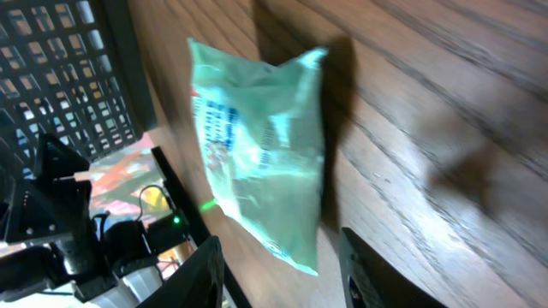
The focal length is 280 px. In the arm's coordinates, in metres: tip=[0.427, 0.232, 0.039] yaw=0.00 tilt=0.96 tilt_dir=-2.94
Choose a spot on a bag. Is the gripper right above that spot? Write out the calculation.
Bag: pixel (255, 98)
Where the gripper would land: (366, 197)
Offset right in the picture ~ -0.042 m
Offset up in the picture ~ 0.038 m
Picture right, in the arm's axes = (cos(yaw), sin(yaw)) = (cos(0.00), sin(0.00)) = (1.000, 0.000)
Picture up, in the arm's axes = (-sin(yaw), cos(yaw)) = (0.000, 1.000)
Move = offset right * picture right + offset up * picture up = -0.042 * (1.000, 0.000) + 0.038 * (0.000, 1.000) = (-0.042, 0.038) m
Goal = tip + move = (0.427, 0.232) + (-0.042, 0.038) = (0.385, 0.270) m
Distance to move = sqrt((-0.042)**2 + 0.038**2) = 0.057 m
Lined up (within 0.02 m)? 0.057 >= 0.02, so no
